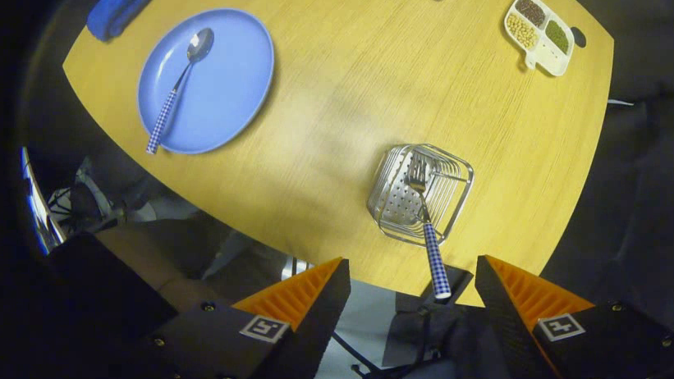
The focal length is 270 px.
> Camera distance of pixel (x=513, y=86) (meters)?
0.307
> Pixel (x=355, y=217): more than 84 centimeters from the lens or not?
No.
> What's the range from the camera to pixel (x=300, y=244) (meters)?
0.349
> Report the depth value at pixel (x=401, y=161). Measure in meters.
0.304
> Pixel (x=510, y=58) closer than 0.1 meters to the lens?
No.
